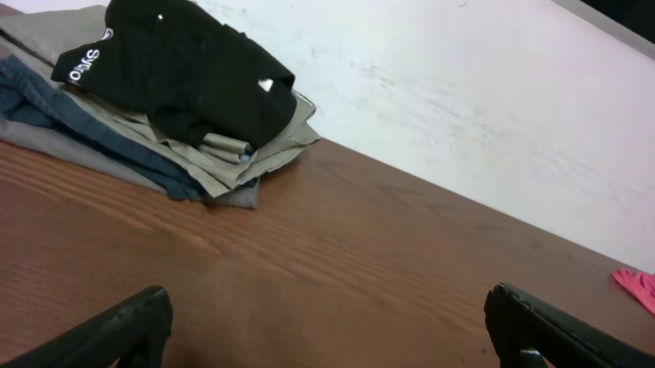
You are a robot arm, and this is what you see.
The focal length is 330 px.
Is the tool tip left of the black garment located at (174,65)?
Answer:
Nope
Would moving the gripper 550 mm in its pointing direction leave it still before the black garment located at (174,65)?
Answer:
Nope
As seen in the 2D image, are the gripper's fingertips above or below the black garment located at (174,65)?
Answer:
Below
